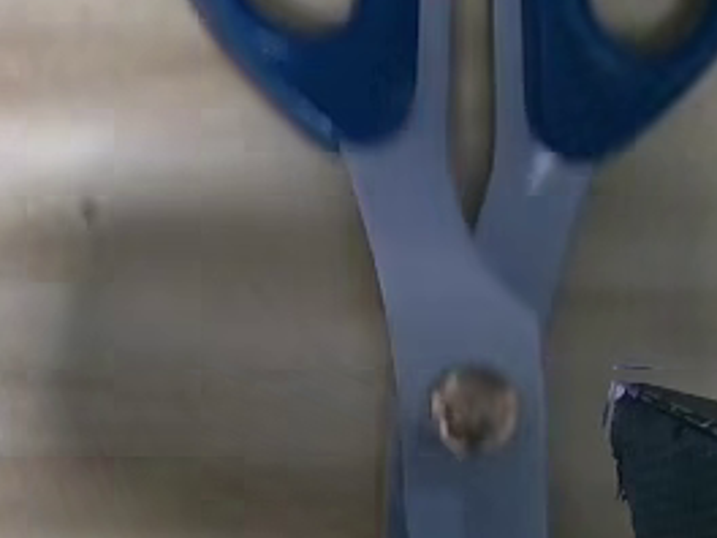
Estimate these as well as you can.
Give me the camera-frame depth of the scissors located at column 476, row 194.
About 13.5 cm

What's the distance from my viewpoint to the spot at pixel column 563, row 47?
About 13.4 cm

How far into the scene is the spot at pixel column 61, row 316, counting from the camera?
About 12.5 cm

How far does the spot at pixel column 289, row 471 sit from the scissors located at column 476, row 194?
About 4.1 cm

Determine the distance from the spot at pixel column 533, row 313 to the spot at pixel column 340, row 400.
About 2.5 cm

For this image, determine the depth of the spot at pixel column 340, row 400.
About 13.0 cm

